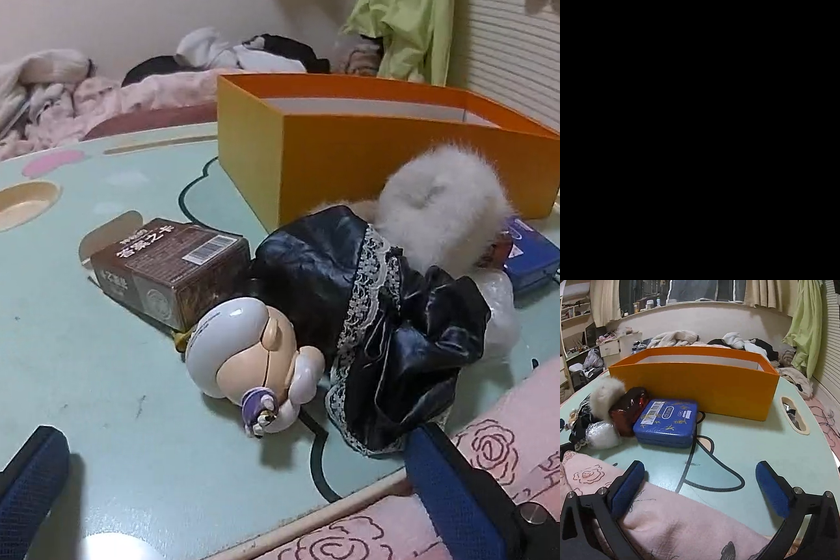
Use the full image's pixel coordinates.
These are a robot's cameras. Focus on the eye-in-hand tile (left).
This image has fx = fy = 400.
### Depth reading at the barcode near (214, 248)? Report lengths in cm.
Approximately 14.2 cm.

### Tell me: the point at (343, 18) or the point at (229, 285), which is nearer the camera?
The point at (229, 285).

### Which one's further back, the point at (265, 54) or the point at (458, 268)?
The point at (265, 54).

